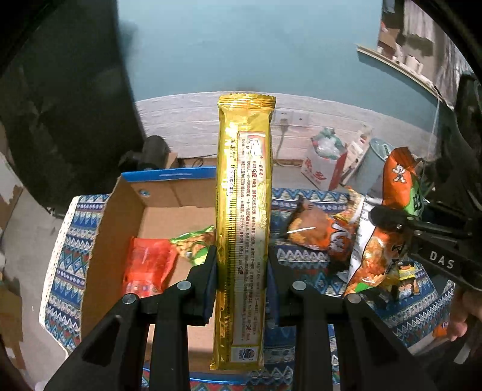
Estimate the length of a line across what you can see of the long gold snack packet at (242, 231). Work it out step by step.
Real size ~ 3.0 cm
Opposite edges: (216, 230), (268, 232)
Size in the image = sqrt((268 - 216)**2 + (232 - 230)**2) = 52 px
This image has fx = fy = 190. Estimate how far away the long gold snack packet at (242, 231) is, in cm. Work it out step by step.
Distance = focal length * real size / size in the image = 190 * 3.0 / 52 = 11.0 cm
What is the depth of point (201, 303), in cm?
6.8
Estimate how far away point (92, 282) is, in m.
0.19
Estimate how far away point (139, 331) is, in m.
0.05
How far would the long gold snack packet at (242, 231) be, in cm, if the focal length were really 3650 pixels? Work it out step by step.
Distance = focal length * real size / size in the image = 3650 * 3.0 / 52 = 210.6 cm
